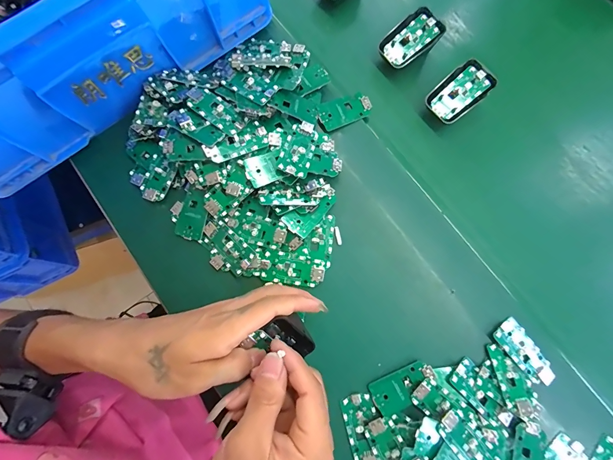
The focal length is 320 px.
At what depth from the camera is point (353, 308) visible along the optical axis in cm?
34.1

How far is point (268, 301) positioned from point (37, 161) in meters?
0.309

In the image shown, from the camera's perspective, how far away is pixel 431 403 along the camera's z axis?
304 mm

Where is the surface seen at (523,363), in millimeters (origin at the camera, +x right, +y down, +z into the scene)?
(210, 129, 311)

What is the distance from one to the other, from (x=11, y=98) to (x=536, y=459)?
571 millimetres

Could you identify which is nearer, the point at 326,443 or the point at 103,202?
the point at 326,443

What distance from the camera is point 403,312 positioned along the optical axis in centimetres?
33.2

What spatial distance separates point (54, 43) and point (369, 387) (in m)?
0.402

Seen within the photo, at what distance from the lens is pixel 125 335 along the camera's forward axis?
0.241 meters

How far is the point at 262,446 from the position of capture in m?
0.208

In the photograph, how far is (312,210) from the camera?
329mm

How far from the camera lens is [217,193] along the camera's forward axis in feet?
1.099

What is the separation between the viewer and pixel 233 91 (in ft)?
1.104

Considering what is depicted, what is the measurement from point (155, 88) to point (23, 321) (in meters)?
0.253

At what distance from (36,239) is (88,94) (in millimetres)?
387

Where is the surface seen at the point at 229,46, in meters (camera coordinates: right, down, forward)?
(-0.090, -0.215, 0.377)

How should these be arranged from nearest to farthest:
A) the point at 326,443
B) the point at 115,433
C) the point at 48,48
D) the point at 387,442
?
1. the point at 326,443
2. the point at 48,48
3. the point at 387,442
4. the point at 115,433

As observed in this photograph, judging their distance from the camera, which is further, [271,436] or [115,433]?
[115,433]

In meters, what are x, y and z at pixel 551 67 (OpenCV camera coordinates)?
(0.475, -0.316, 0.623)

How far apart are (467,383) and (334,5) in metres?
0.468

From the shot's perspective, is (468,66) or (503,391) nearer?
(503,391)

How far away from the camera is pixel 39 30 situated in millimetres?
247

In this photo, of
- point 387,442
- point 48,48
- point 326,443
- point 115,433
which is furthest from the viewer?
point 115,433
